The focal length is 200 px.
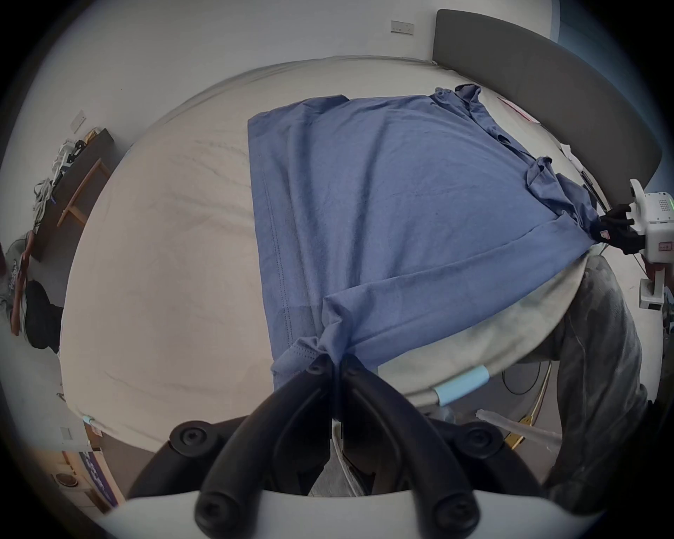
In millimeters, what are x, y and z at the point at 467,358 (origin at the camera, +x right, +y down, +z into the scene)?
(110, 75, 135)

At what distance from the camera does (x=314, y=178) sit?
0.738 ft

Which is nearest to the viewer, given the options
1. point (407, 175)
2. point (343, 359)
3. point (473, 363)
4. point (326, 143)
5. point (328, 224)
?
point (343, 359)

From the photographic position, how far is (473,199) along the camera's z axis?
205 mm

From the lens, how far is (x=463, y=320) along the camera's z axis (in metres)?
0.143

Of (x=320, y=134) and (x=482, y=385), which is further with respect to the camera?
(x=320, y=134)

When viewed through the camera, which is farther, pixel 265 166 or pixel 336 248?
pixel 265 166

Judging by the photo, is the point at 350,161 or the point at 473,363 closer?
the point at 473,363

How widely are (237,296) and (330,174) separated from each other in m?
0.173

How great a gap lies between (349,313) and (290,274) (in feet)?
0.205

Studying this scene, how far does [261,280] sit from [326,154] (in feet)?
0.627

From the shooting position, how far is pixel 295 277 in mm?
167

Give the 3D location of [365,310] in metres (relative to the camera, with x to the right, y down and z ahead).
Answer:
(0.021, 0.030, 0.144)

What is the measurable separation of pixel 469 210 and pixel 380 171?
4.68 inches

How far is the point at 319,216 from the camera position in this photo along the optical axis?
19.7cm

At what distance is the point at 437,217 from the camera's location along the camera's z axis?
0.194m

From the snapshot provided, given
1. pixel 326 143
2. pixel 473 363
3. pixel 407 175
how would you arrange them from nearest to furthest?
1. pixel 473 363
2. pixel 407 175
3. pixel 326 143

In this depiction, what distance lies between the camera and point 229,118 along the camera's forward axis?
1.192ft

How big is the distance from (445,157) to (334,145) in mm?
165

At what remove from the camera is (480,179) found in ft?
0.722

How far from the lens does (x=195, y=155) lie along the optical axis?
0.967 feet

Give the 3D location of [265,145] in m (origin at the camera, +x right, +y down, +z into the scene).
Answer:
(-0.112, -0.197, 0.261)

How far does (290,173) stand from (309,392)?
0.761ft
